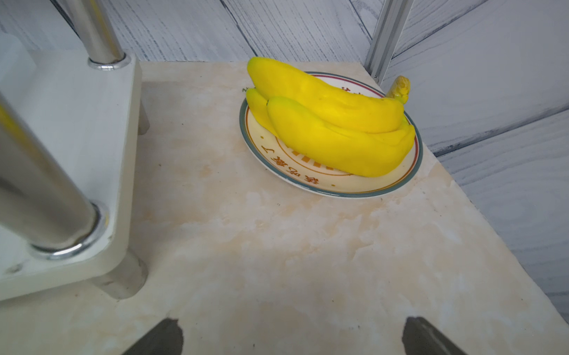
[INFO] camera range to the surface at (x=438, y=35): 33.9 cm
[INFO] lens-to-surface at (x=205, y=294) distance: 15.7 cm
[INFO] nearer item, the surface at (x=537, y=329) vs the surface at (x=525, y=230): The surface at (x=537, y=329)
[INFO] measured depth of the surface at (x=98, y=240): 10.8 cm
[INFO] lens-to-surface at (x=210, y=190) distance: 20.8 cm
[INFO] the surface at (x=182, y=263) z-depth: 16.8 cm
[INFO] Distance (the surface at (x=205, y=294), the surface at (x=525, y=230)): 30.3 cm
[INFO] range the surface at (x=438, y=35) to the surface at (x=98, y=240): 44.4 cm
